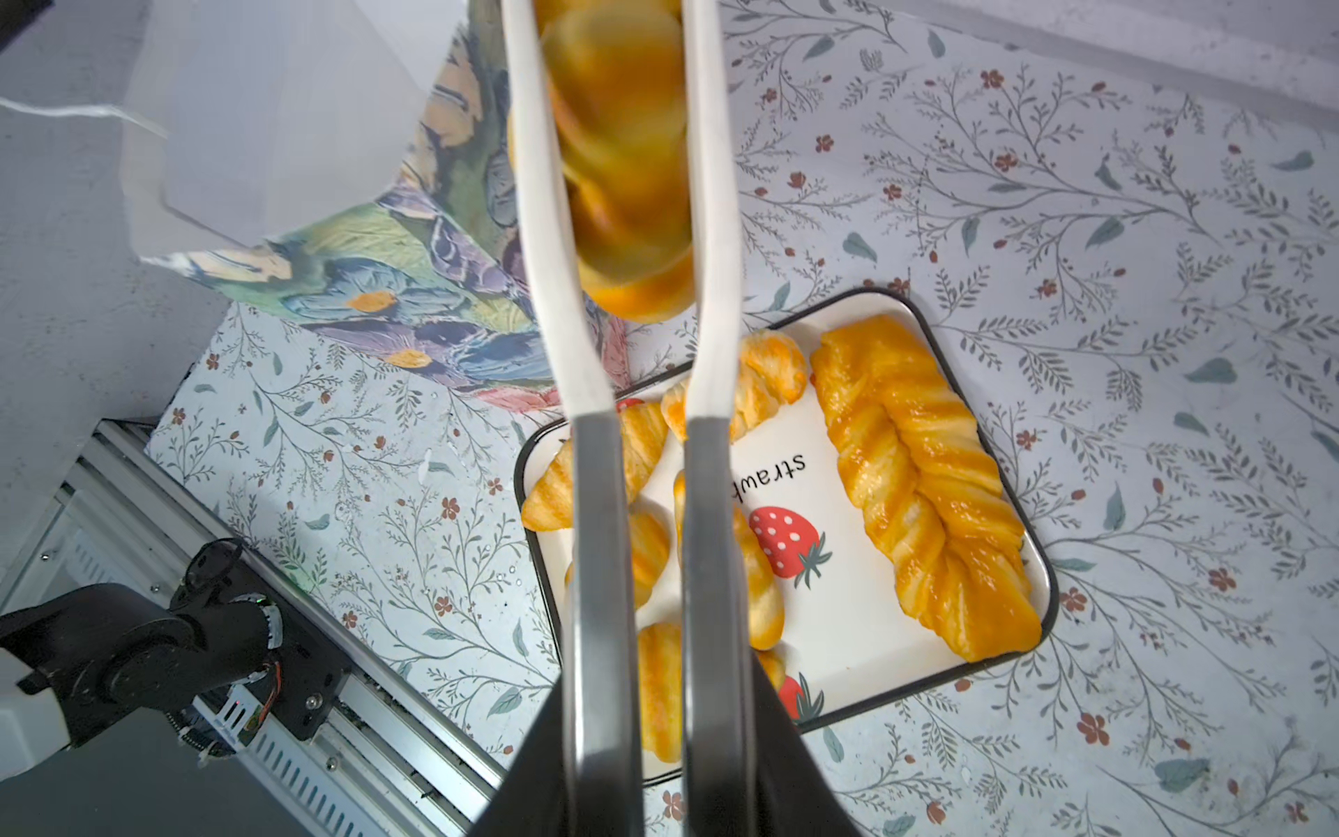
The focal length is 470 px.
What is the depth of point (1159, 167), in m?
0.366
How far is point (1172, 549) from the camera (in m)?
0.320
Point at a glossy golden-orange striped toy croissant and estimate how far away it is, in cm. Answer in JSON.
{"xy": [918, 472], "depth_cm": 33.2}
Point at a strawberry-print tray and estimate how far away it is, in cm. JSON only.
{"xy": [862, 655], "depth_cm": 33.9}
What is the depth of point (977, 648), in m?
0.299
